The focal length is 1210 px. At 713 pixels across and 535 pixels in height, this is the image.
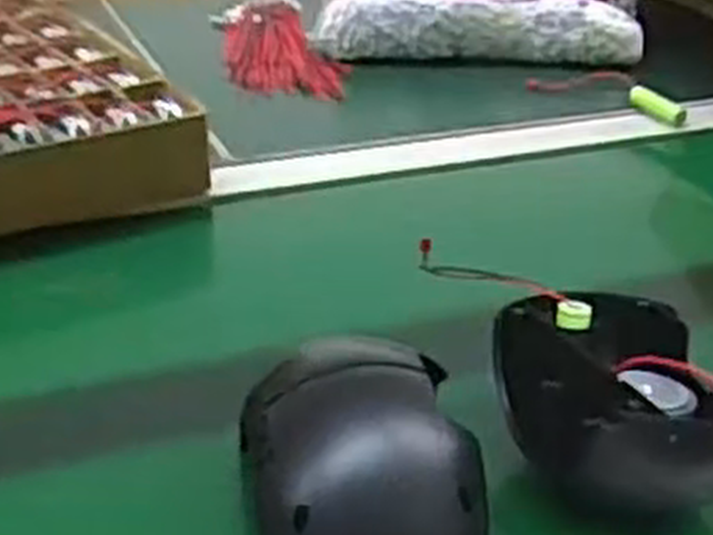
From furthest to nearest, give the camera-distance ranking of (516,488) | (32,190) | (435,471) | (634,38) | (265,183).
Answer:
(634,38) → (265,183) → (32,190) → (516,488) → (435,471)

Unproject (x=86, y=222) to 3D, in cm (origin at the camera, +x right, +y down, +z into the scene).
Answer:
(-15.8, -2.6, 72.1)

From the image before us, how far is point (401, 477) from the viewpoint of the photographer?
1.544ft

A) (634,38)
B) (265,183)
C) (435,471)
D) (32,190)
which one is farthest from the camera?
(634,38)

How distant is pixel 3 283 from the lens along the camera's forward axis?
27.25 inches

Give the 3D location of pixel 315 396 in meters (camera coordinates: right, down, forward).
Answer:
(-0.016, 0.052, 0.483)

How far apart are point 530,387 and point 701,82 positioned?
747mm

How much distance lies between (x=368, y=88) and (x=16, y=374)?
38.9 cm

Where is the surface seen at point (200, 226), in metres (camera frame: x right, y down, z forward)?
(-0.098, -0.026, 0.770)

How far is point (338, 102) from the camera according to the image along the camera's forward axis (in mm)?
936

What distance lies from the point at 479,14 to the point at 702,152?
0.30 metres

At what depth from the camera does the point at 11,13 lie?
909 millimetres

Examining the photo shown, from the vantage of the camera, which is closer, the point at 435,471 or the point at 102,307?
the point at 435,471

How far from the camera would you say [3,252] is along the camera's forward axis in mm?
696

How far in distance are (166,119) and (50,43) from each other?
0.16 m

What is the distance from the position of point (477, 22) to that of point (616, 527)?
1.797 ft

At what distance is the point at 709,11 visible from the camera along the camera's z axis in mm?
1113

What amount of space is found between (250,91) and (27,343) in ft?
1.05

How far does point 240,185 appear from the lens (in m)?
0.78

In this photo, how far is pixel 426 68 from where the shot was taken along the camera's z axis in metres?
1.00

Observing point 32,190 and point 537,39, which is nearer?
point 32,190

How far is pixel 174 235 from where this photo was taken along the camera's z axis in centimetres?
75.5

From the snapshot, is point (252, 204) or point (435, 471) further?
point (252, 204)
